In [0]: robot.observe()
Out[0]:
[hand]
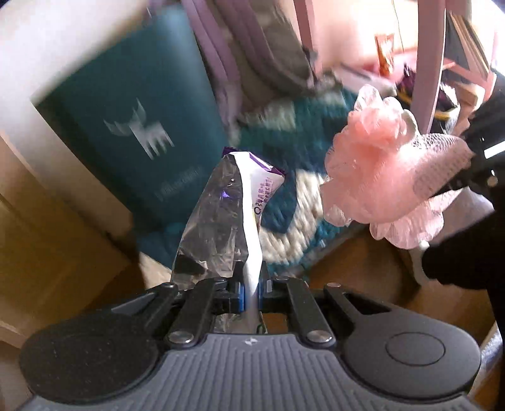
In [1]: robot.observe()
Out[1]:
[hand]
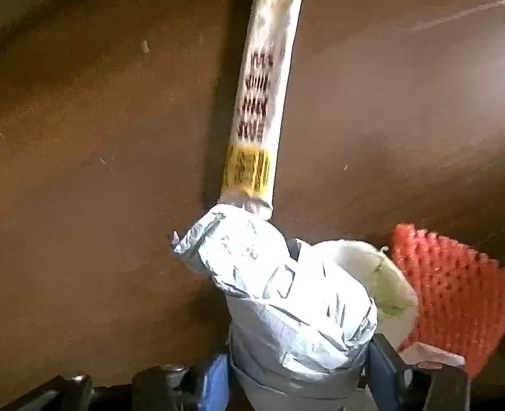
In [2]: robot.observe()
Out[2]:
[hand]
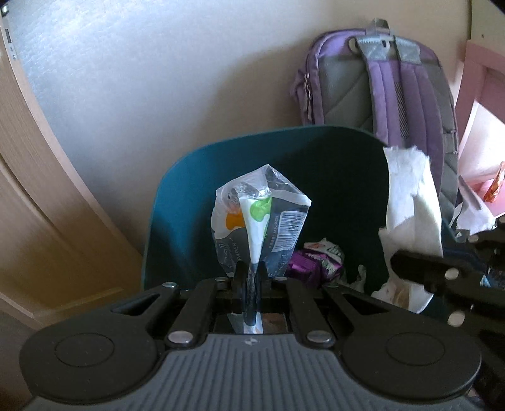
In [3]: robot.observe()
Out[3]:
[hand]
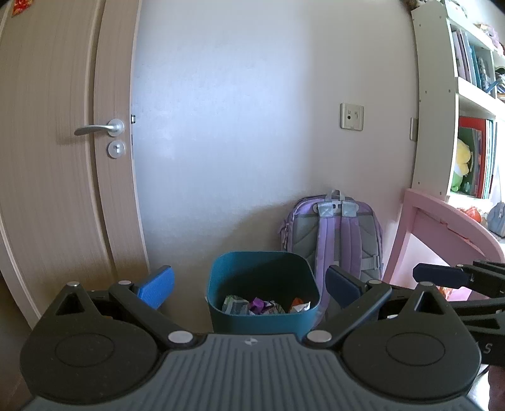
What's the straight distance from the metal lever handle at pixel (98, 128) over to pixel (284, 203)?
0.595 m

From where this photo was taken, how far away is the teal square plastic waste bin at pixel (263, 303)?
0.472 m

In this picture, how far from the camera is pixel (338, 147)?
0.689 m

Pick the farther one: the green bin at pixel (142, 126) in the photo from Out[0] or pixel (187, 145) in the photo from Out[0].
Pixel (187, 145) in the photo from Out[0]

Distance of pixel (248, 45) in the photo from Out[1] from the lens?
0.229 m

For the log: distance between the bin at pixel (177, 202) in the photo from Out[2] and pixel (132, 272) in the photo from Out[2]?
0.481 m

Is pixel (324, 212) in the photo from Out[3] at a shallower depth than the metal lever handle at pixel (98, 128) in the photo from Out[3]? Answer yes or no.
No

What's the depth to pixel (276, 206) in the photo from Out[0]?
0.348 m

